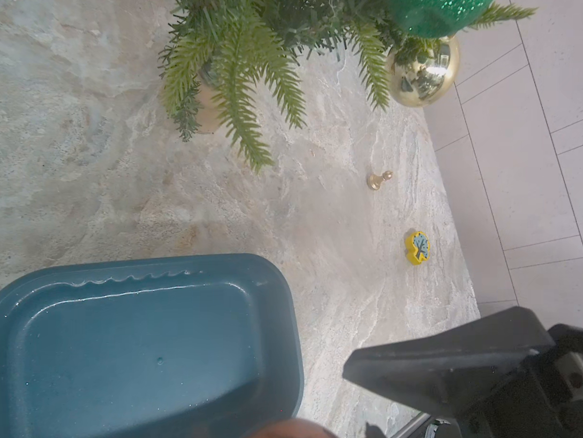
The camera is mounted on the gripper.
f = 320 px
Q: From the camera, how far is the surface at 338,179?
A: 49.6 cm
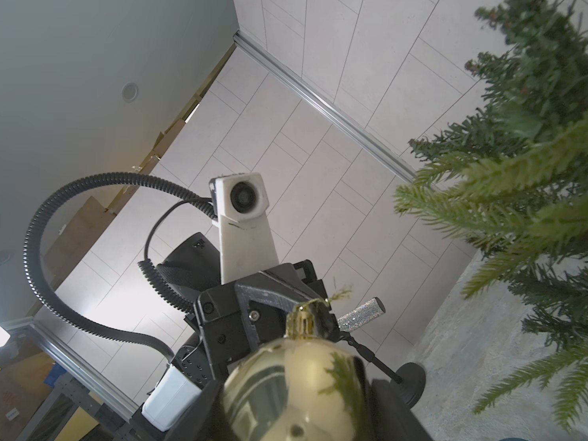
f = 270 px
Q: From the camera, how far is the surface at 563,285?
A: 21.4 cm
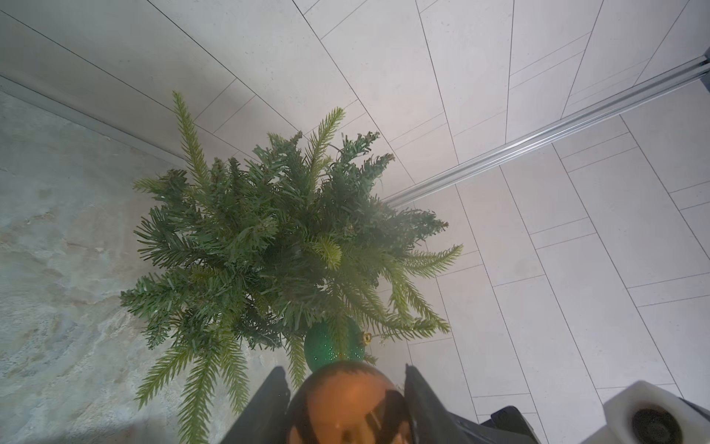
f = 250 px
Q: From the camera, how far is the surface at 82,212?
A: 32.0 cm
